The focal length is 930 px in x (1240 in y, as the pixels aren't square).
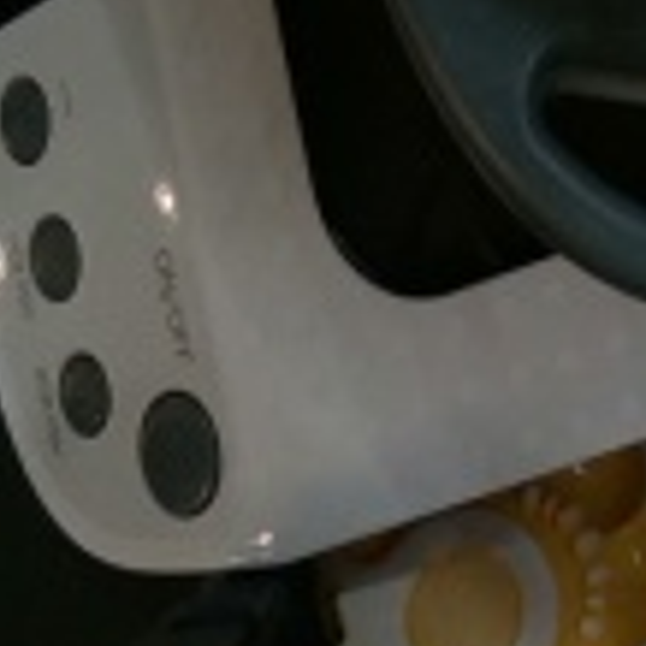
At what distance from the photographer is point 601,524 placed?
0.119 m

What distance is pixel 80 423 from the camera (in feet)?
0.457

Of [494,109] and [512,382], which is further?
[512,382]

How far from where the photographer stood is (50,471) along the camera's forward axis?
5.54 inches

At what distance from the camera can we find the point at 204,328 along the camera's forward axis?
130mm

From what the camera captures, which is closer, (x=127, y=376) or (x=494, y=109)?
(x=494, y=109)

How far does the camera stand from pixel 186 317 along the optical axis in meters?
0.131

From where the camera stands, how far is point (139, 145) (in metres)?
0.132

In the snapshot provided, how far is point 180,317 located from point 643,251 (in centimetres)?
7.4

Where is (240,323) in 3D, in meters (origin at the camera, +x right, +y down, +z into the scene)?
(-0.011, 0.000, 0.128)

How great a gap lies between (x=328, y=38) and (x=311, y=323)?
0.028 meters

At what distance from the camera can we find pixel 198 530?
0.434ft

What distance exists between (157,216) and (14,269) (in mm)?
24

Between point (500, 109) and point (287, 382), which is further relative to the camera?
point (287, 382)

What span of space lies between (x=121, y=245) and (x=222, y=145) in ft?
0.061

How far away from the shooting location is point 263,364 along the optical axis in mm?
127

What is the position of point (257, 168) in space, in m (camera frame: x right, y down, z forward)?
(-0.008, -0.015, 0.126)

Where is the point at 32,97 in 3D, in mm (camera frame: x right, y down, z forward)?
(-40, -23, 139)

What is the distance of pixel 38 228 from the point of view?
139 millimetres

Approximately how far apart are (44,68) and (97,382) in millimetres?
33
